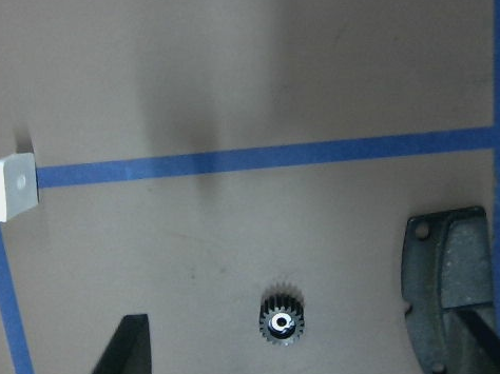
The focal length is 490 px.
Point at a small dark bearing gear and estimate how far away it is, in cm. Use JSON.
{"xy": [282, 314], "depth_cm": 23.8}
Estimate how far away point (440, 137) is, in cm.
21.8
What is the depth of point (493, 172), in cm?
22.1
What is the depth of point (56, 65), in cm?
21.5
